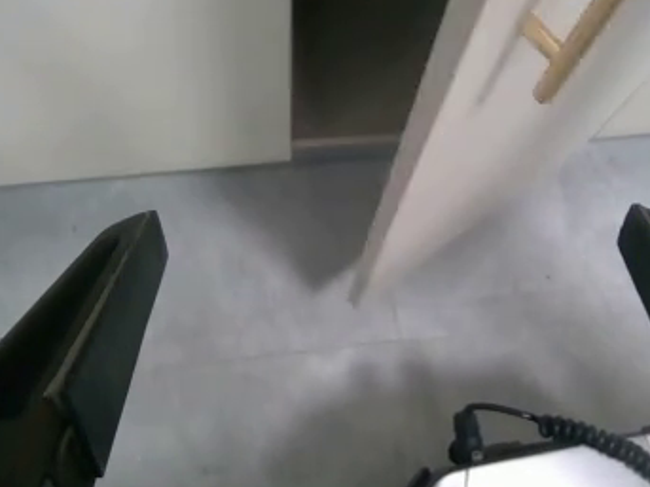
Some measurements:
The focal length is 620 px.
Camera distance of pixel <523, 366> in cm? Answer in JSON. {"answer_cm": 82.4}
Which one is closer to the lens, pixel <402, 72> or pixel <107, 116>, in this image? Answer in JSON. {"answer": "pixel <107, 116>"}
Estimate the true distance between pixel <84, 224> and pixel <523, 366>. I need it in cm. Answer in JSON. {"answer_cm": 63.3}
